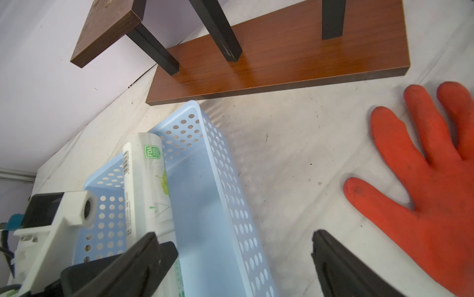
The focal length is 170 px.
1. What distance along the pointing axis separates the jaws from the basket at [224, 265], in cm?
6.9
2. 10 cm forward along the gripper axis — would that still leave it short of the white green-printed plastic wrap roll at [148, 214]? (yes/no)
no
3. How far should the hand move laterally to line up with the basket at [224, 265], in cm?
left: 1.3
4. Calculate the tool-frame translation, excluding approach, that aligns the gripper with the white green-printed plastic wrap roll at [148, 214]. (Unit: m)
left: 0.091, down: 0.052
